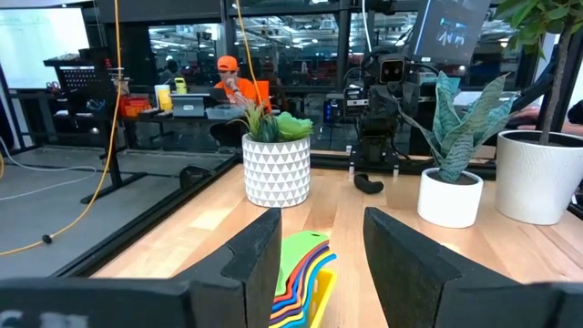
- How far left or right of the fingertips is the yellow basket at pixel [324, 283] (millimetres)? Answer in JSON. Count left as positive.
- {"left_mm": -19}
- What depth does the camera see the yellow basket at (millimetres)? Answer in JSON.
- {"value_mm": 280}
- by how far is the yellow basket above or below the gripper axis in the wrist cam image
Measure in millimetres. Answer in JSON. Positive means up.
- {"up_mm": -145}
